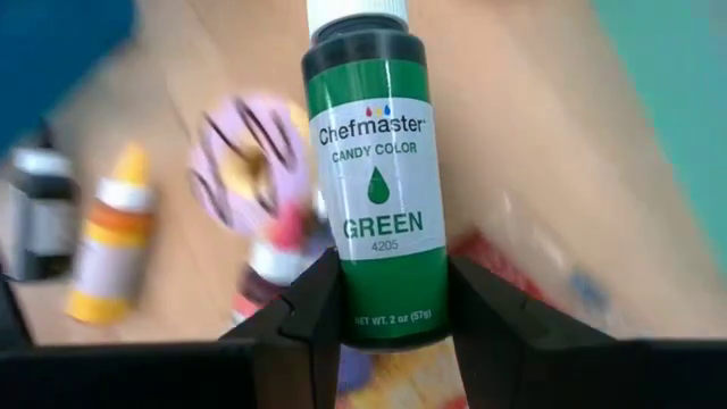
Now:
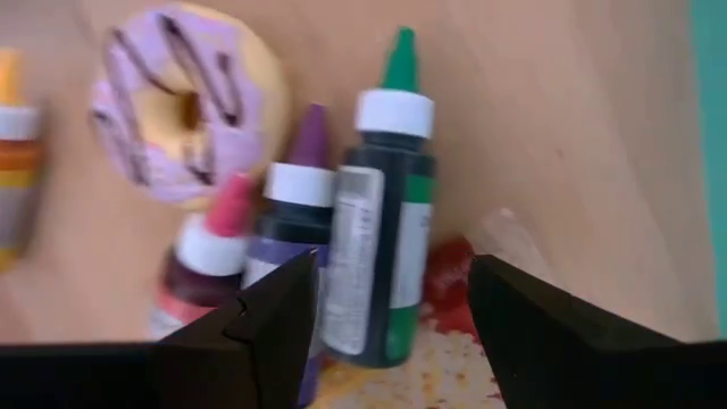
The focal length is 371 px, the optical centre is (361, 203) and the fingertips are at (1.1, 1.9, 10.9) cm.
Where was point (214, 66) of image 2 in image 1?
[272, 125]
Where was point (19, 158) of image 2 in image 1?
[135, 226]
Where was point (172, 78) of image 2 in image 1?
[245, 144]
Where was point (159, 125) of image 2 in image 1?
[236, 177]
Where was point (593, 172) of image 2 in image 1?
[573, 170]
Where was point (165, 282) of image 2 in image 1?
[242, 291]
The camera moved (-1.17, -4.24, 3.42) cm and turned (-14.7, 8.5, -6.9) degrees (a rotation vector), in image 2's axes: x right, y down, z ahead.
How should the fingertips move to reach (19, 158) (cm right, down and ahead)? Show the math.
Match in image 1: (135, 226)
Lens distortion: small
With the camera's turn undone = (135, 226) rotated by (14.7, -8.5, 6.9) degrees = (48, 92)
Shift in y = 92 - 158 = -66 px
Pixels from centre = 92 - 203 = -111 px
Depth = (focal length * move down - pixels from centre * move ahead) / shift = (371 * (-4.24) - (-111) * 3.42) / (-66) = (-1573.04 - (-379.62)) / (-66) = -1193.42 / (-66) = 18.1 cm
Right of the camera ~ -16.9 cm
Down from the camera ~ -2.2 cm
Offset = (right, down, depth) - fingertips = (-16.9, -2.2, 18.1) - (1.1, 1.9, 10.9) = (-18.0, -4.1, 7.2) cm
Between the fingers? no
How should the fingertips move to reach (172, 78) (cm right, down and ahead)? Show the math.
Match in image 1: (245, 144)
Lens distortion: small
With the camera's turn undone = (245, 144) rotated by (14.7, -8.5, 6.9) degrees = (183, 13)
Shift in y = 13 - 78 = -65 px
Pixels from centre = 13 - 203 = -190 px
Depth = (focal length * move down - pixels from centre * move ahead) / shift = (371 * (-4.24) - (-190) * 3.42) / (-65) = (-1573.04 - (-649.8)) / (-65) = -923.24 / (-65) = 14.2 cm
Right of the camera = (x - centre x) * depth / focal length = (172 - 361) * 14.2 / 371 = -7.2 cm
Down from the camera = (y - centre y) * depth / focal length = (78 - 203) * 14.2 / 371 = -4.8 cm
Offset = (right, down, depth) - fingertips = (-7.2, -4.8, 14.2) - (1.1, 1.9, 10.9) = (-8.3, -6.7, 3.3) cm
Between the fingers? no
